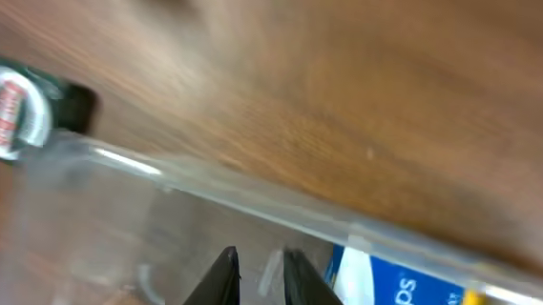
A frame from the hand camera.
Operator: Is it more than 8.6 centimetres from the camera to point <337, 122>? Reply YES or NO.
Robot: YES.
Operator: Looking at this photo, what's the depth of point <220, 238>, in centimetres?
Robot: The depth is 21.0 centimetres.
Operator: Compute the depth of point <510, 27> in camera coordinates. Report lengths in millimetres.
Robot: Estimated at 191 millimetres.
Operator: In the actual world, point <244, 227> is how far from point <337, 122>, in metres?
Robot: About 0.093 metres.
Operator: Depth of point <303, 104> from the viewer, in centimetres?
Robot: It's roughly 20.2 centimetres from the lens.
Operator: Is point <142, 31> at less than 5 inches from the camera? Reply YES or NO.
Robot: NO.
